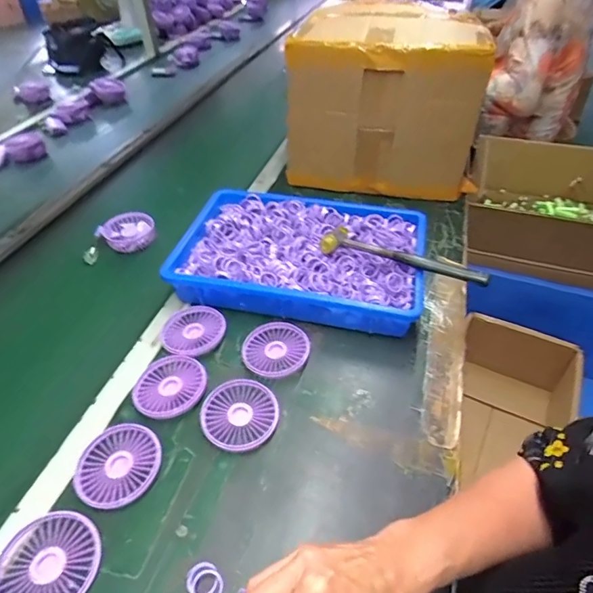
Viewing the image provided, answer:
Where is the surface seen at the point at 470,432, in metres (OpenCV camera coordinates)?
(0.376, 0.296, 0.917)

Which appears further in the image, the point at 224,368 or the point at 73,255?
the point at 73,255

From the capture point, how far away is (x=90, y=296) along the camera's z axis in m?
0.840

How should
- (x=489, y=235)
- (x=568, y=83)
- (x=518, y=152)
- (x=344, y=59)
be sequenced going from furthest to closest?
1. (x=568, y=83)
2. (x=518, y=152)
3. (x=489, y=235)
4. (x=344, y=59)

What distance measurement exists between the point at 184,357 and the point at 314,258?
0.739ft

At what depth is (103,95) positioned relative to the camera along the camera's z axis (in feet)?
4.125

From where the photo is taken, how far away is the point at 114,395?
521 millimetres

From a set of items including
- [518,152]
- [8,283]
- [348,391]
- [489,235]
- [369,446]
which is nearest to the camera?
[369,446]

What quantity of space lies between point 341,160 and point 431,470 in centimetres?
58.1

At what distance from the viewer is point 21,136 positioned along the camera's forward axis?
1020mm

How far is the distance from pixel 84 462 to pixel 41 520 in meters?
0.062

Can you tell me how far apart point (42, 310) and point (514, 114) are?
1.218 meters

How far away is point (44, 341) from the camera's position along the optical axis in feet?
2.649

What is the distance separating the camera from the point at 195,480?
45.3cm

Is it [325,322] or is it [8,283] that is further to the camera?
[8,283]

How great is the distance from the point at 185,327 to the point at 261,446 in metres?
0.203

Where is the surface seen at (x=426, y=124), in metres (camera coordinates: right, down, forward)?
(0.227, -0.301, 0.739)

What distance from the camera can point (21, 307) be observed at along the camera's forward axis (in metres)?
0.791

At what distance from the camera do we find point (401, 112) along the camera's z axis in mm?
720

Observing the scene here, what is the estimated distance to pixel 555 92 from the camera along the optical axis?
1229 mm

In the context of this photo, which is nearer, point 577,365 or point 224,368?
point 224,368

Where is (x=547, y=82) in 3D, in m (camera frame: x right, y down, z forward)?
(0.709, -0.604, 1.193)

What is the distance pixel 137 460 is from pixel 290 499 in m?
0.170
